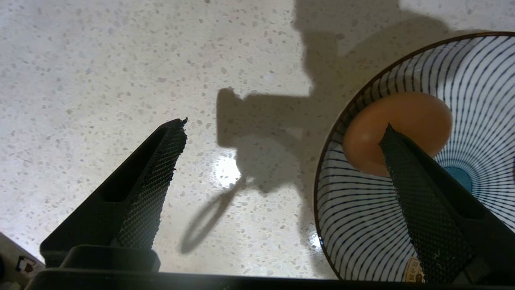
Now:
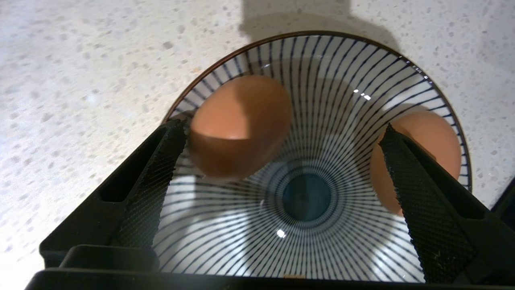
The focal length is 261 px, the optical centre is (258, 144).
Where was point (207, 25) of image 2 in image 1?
[378, 20]
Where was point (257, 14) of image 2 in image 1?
[427, 13]
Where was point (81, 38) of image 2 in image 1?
[269, 25]
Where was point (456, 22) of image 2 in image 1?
out of view
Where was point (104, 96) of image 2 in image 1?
[278, 77]
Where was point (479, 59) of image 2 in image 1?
out of view
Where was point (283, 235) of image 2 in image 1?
hidden
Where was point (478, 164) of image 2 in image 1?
out of view
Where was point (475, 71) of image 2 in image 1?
out of view
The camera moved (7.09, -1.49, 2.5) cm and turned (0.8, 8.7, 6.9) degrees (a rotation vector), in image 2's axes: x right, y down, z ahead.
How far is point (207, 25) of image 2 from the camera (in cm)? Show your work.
In image 1: (378, 20)
Lens distortion: small
Without the rotation = (378, 20) rotated by (-0.8, -8.7, -6.9) degrees = (318, 20)
Parallax in x = 318 - 207 = 111 px
Pixels from centre = 318 - 258 = 60 px
Depth = (focal length * move right - pixels from centre * move ahead) / parallax = (261 * 7.09 - 60 * 2.5) / 111 = (1850.49 - 150) / 111 = 1700.49 / 111 = 15.3 cm
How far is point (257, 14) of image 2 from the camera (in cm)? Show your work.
In image 1: (427, 13)
Lens distortion: small
Without the rotation = (427, 13) rotated by (-0.8, -8.7, -6.9) degrees = (360, 12)
Parallax in x = 360 - 257 = 103 px
Pixels from centre = 360 - 258 = 102 px
Depth = (focal length * move right - pixels from centre * move ahead) / parallax = (261 * 7.09 - 102 * 2.5) / 103 = (1850.49 - 255) / 103 = 1595.49 / 103 = 15.5 cm
